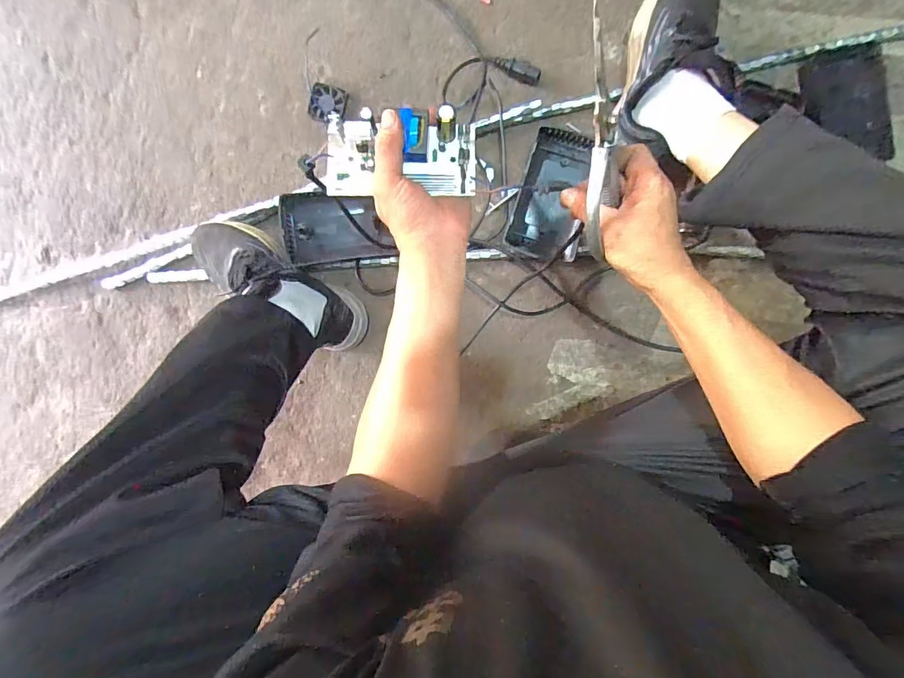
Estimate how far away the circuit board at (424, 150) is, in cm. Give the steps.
Edges: (327, 150), (475, 150)
Actual size ≈ 13.4 cm
Apparent size = 475 − 327 = 148 px
Focal length ≈ 440 px
Depth = focal length × actual size ÷ apparent size = 440 × 13.4 ÷ 148 = 39.8 cm
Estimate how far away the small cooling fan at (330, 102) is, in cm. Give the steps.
Edges: (308, 102), (348, 102)
Actual size ≈ 5.9 cm
Apparent size = 348 − 308 = 40 px
Depth = focal length × actual size ÷ apparent size = 440 × 5.9 ÷ 40 = 64.9 cm
